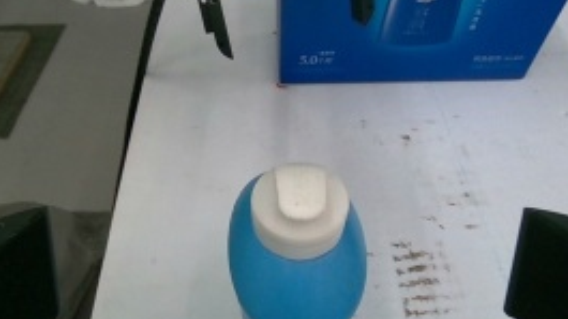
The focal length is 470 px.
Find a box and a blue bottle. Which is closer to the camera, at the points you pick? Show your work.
Box: at (410, 9), depth ≈ 40.7 cm
Blue bottle: at (296, 236), depth ≈ 14.8 cm
Comparison: 14.8 < 40.7
Answer: blue bottle
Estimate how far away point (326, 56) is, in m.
0.451
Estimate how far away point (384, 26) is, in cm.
42.2
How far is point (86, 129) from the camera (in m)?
1.415
